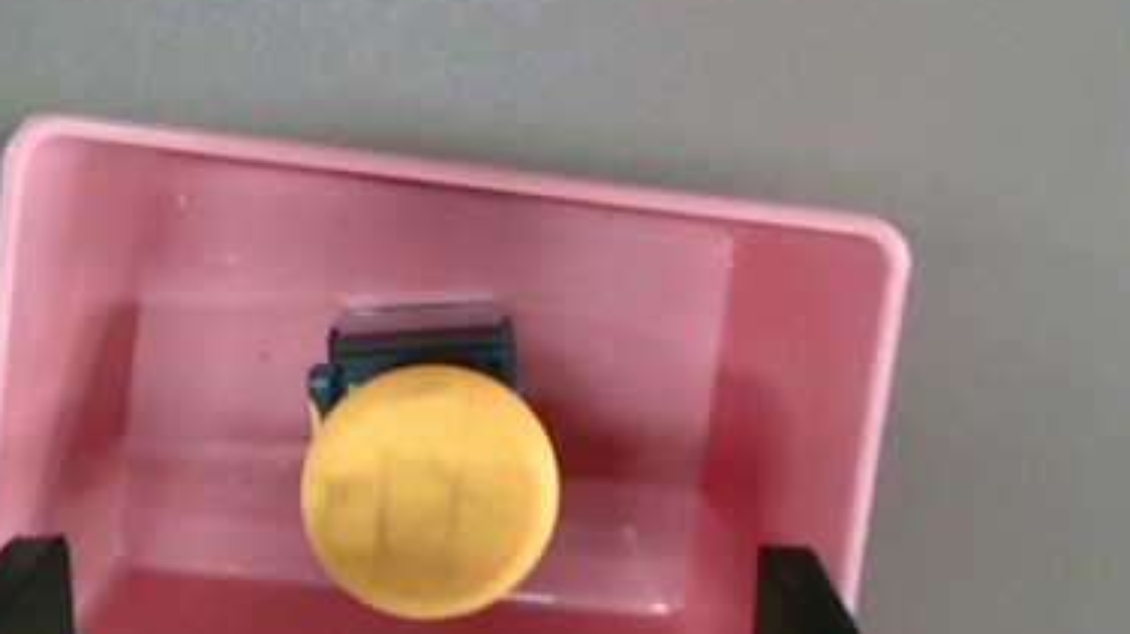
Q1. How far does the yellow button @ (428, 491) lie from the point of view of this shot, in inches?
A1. 6.8 inches

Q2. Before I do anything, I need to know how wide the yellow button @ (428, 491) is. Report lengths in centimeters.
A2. 3.8 centimeters

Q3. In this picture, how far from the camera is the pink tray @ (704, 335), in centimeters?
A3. 25.7 centimeters

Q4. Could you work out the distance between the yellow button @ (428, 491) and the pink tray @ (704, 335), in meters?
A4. 0.102 meters

